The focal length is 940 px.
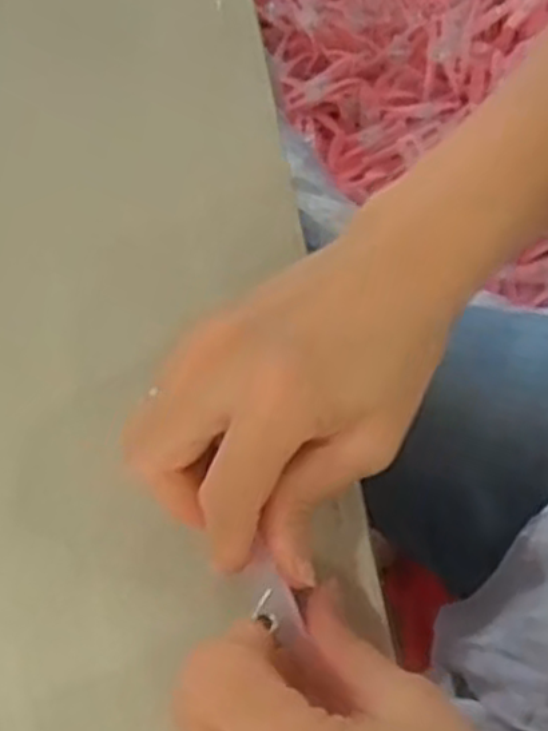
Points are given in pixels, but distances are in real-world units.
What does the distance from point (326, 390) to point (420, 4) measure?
0.775m

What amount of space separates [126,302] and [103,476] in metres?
0.067

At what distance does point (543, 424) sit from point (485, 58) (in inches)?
21.40

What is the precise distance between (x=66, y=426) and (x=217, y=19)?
176 millimetres

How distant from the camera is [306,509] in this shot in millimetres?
294

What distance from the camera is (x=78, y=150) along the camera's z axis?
1.242ft

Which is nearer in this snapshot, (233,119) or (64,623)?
(64,623)

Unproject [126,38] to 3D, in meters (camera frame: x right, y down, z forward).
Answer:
(-0.060, -0.132, 0.398)

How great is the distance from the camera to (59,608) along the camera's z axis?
1.055ft

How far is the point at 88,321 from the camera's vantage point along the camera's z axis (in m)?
0.358

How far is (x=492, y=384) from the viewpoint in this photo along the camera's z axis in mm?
513

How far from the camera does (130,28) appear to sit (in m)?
0.398

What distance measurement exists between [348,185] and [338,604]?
64.9 cm

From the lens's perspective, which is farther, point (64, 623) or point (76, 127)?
point (76, 127)

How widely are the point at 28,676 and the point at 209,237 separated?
0.172 metres

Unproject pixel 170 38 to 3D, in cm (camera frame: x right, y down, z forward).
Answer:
(-4.2, -13.1, 39.5)

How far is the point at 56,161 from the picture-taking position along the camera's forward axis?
1.241 feet

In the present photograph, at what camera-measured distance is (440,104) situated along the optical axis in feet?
2.982

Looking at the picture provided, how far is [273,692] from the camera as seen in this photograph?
0.242 meters

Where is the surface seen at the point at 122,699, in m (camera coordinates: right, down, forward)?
(-0.051, 0.113, 0.309)
